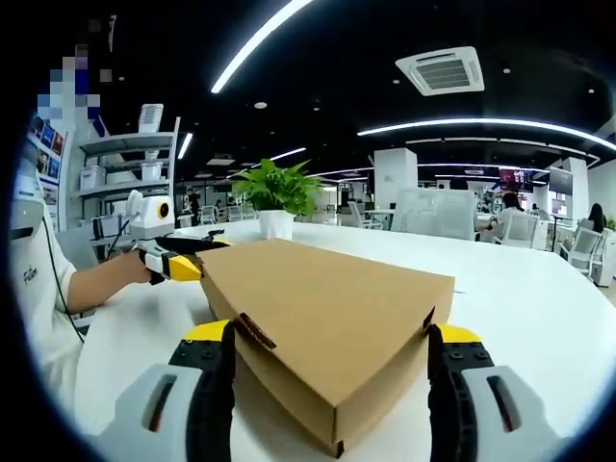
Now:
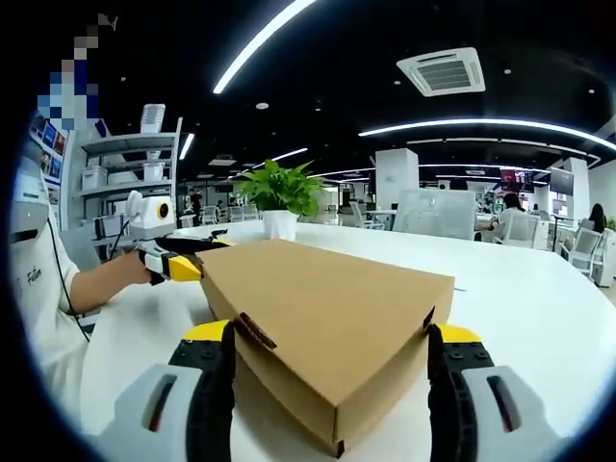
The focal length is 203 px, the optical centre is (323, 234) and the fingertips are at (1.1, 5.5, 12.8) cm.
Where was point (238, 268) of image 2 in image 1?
[237, 267]
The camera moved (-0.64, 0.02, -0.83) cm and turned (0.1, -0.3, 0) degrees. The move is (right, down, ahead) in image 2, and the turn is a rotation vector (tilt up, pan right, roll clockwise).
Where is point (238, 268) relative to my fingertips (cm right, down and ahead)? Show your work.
In image 1: (237, 267)
Lens distortion: small
Corrected for the turn = (237, 267) rotated by (-0.1, 0.3, 0) degrees = (238, 267)
Shift in y = 267 - 268 = -1 px, too small to triangulate
Depth by eye ≈ 19.8 cm
Right of the camera ≈ -9.0 cm
Down from the camera ≈ 3.5 cm
Offset = (right, down, depth) - fingertips = (-9.0, 3.5, 19.8) - (1.1, 5.5, 12.8) = (-10.1, -2.0, 7.0) cm
Would the fingertips close on that exact spot? no
